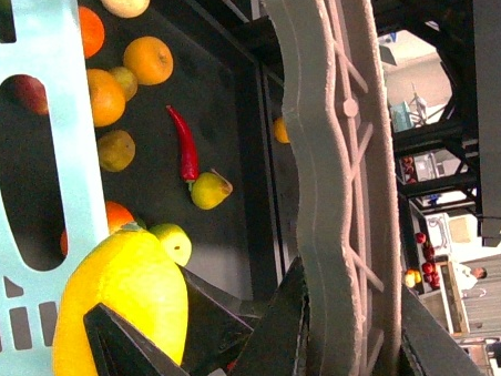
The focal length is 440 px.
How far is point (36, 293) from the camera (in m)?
0.241
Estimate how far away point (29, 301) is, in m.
0.239
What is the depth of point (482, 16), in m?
0.409
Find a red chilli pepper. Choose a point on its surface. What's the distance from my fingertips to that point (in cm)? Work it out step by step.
Where the fingertips would meet: at (336, 270), depth ≈ 10.2 cm
Red chilli pepper: at (182, 143), depth ≈ 84.3 cm
Ahead = object depth − fingertip depth = 84.3 − 10.2 = 74.1 cm
Right of the fingertips ≈ -22.9 cm
Down from the fingertips ≈ -8.5 cm
Total distance = √(ahead² + right² + down²) = √(74.1² + (-22.9)² + (-8.5)²) = 78.0 cm
